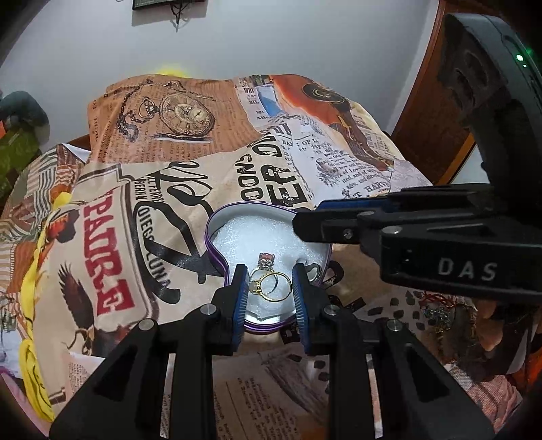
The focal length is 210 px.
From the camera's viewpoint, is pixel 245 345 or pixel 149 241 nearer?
pixel 245 345

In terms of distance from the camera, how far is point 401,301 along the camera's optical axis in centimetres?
13.1

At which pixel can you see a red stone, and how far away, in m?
[266, 261], 0.149 m

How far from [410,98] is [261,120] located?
1936mm

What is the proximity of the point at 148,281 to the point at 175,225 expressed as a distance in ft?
0.185

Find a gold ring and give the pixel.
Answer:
(276,286)

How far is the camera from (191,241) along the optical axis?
0.560 ft

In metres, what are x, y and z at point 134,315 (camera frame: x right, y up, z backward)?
(-0.105, -0.075, -0.121)

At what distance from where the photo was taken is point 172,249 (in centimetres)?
16.2

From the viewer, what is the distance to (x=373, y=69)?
49.34 inches

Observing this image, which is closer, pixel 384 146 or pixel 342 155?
pixel 342 155

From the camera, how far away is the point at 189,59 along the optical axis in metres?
0.857

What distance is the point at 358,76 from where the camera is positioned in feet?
4.243

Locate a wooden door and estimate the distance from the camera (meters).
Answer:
[430, 128], 1.353 meters

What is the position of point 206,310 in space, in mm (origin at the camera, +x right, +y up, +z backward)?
(-27, -38, -77)

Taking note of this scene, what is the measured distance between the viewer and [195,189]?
22.0 centimetres

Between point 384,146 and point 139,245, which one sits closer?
point 139,245

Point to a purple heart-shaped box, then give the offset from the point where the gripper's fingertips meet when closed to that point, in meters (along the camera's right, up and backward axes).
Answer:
(217, 233), offset (-0.043, 0.023, -0.033)

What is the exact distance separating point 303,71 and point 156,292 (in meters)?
1.515

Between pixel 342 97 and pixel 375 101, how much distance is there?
1.412m

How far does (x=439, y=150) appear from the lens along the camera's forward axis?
1.328 m
